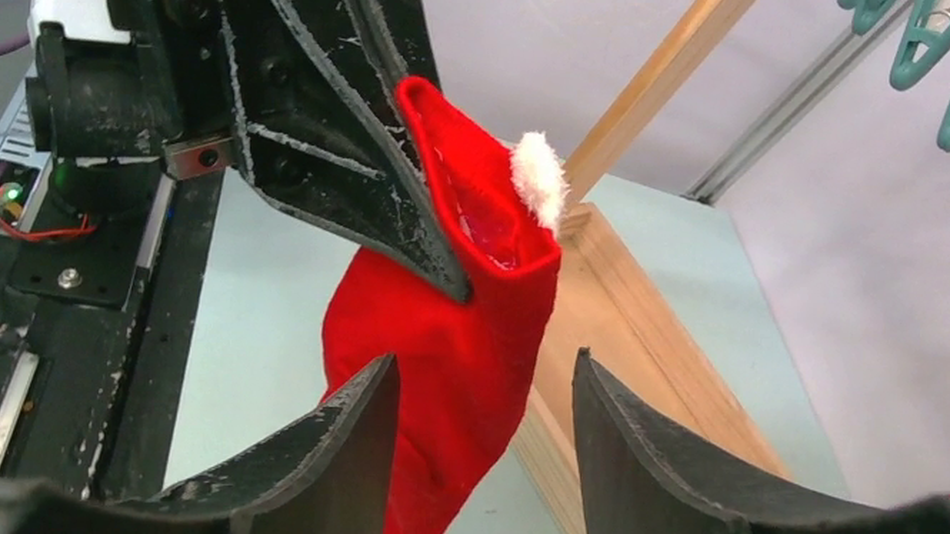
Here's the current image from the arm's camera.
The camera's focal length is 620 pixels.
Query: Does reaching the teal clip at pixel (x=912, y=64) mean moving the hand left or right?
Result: right
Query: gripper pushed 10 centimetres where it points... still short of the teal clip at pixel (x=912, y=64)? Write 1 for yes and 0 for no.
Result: 1
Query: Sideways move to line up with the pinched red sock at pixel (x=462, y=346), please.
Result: 0.6 centimetres to the left
